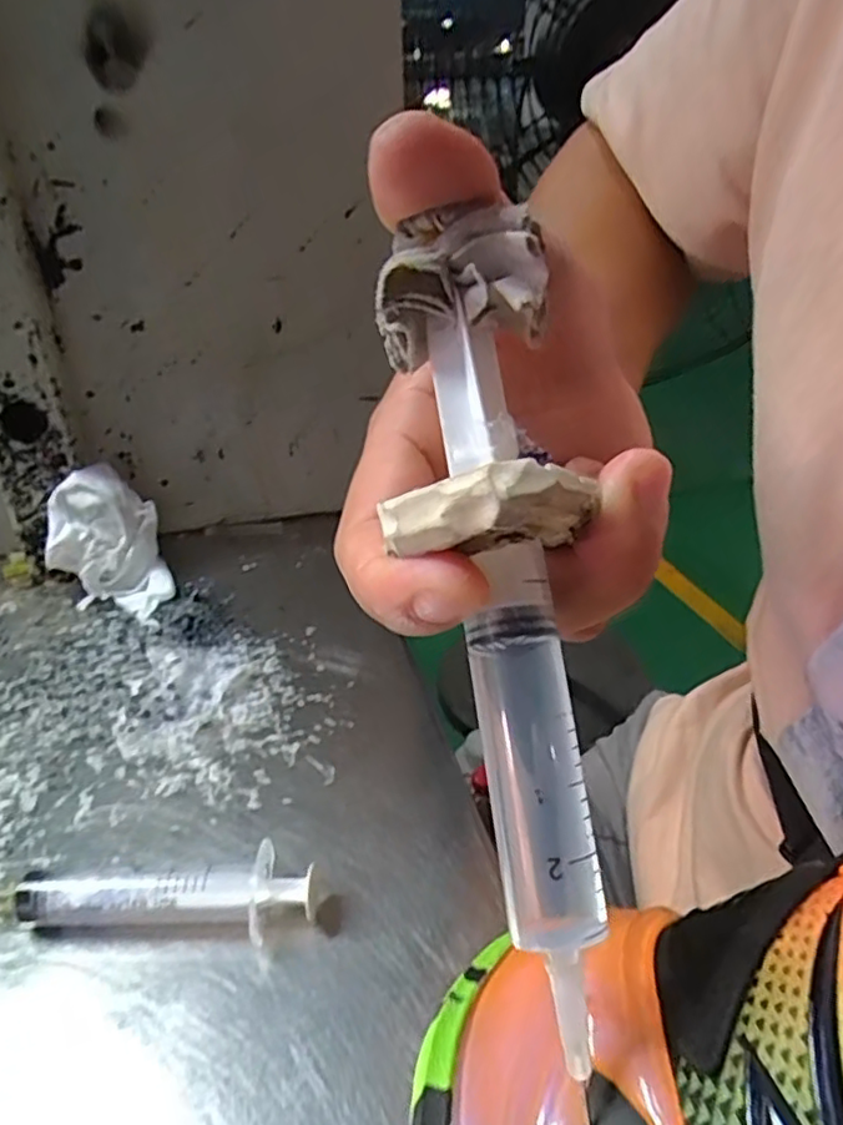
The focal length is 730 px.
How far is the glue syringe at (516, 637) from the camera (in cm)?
12.4
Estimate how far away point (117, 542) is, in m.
0.35
